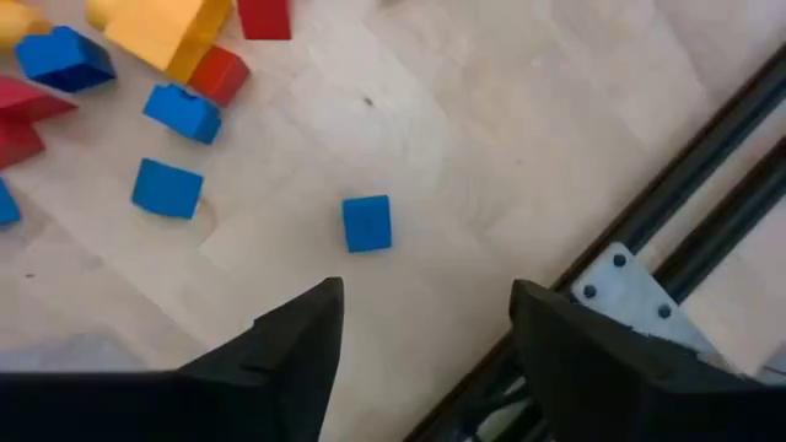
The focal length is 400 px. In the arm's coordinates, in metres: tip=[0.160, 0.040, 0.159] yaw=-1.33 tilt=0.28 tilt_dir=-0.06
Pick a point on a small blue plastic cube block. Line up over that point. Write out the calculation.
Small blue plastic cube block: pixel (366, 224)
Spot straight below the gripper: (388, 225)
Offset right in the picture ≈ -0.015 m
Offset up in the picture ≈ 0.002 m
Picture right, in the arm's axes = (cos(yaw), sin(yaw)) = (cos(-1.33), sin(-1.33)) = (0.238, -0.971)
Picture up, in the arm's axes = (-sin(yaw), cos(yaw)) = (0.971, 0.238)
Move = offset right × picture right + offset up × picture up = -0.015 × (0.238, -0.971) + 0.002 × (0.971, 0.238) = (-0.002, 0.015) m
Target = tip + move = (0.160, 0.040) + (-0.002, 0.015) = (0.158, 0.055) m
Length of the move = √((-0.002)² + 0.015²) = 0.015 m
Lined up already (within 0.02 m)? 0.015 < 0.02, so yes
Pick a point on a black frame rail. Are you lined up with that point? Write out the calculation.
Black frame rail: pixel (688, 233)
Spot straight below the gripper: (388, 225)
Offset right in the picture ≈ 0.238 m
Offset up in the picture ≈ -0.008 m
Picture right, in the arm's axes = (cos(yaw), sin(yaw)) = (cos(-1.33), sin(-1.33)) = (0.238, -0.971)
Picture up, in the arm's axes = (-sin(yaw), cos(yaw)) = (0.971, 0.238)
Move = offset right × picture right + offset up × picture up = 0.238 × (0.238, -0.971) + (-0.008) × (0.971, 0.238) = (0.049, -0.233) m
Target = tip + move = (0.160, 0.040) + (0.049, -0.233) = (0.209, -0.193) m
Length of the move = √(0.049² + (-0.233)²) = 0.238 m
Lined up (within 0.02 m)? 0.238 ≥ 0.02, so no
